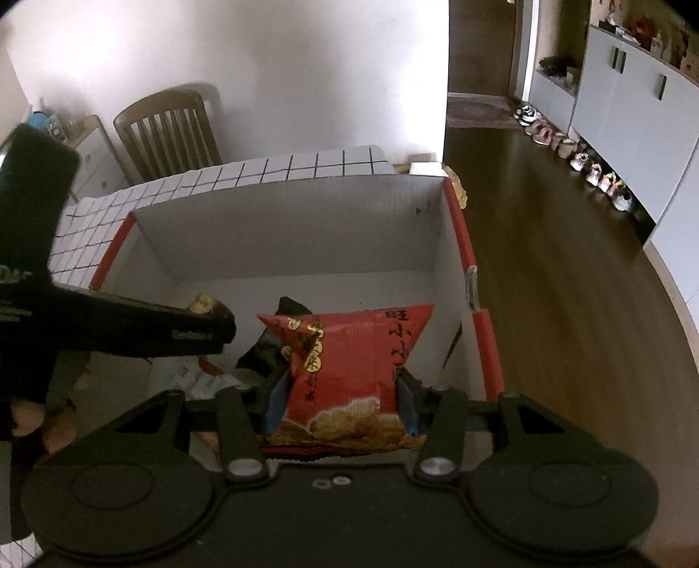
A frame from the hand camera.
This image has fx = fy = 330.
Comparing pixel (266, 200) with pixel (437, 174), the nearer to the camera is pixel (266, 200).
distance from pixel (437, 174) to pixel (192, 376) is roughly 1.068 m
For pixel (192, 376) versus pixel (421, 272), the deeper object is pixel (421, 272).
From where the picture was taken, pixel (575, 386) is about 0.898 m away.
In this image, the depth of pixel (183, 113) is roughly 0.866 m.
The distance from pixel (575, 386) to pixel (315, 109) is 1.318 m.
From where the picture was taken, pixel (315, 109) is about 0.975 m away.
